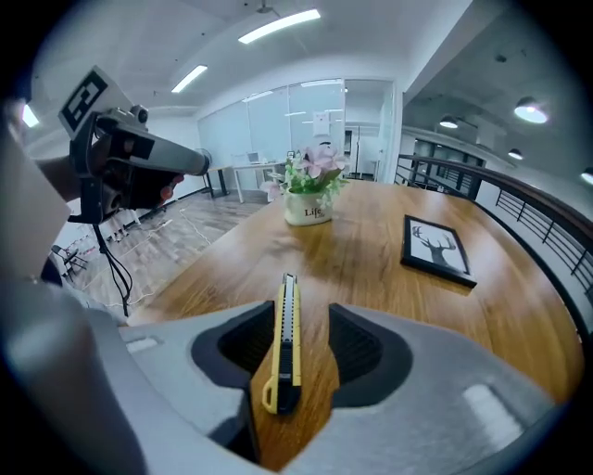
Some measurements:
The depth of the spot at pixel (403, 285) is 178 millimetres.
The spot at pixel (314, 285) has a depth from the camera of 198 millimetres.
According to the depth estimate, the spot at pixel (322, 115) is 2261 millimetres from the camera.
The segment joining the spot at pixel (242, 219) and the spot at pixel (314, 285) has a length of 2264 millimetres.
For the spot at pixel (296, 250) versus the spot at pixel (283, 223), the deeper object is the spot at pixel (283, 223).
